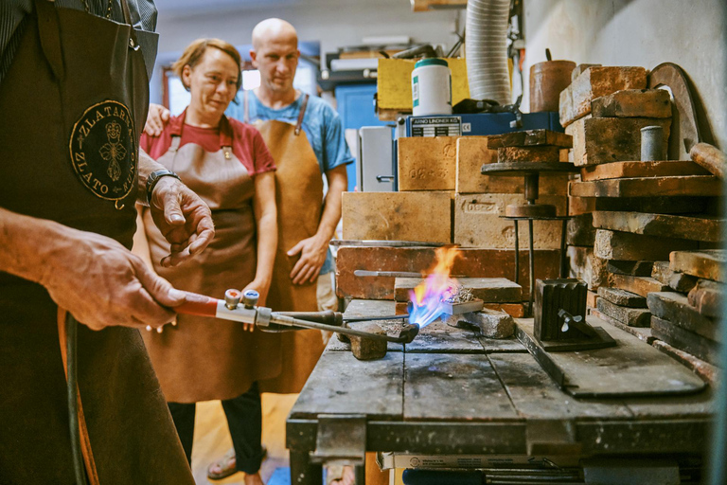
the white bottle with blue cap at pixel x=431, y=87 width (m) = 0.11
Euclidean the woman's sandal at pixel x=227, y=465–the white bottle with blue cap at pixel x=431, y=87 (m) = 1.32
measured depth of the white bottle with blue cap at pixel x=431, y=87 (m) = 1.69
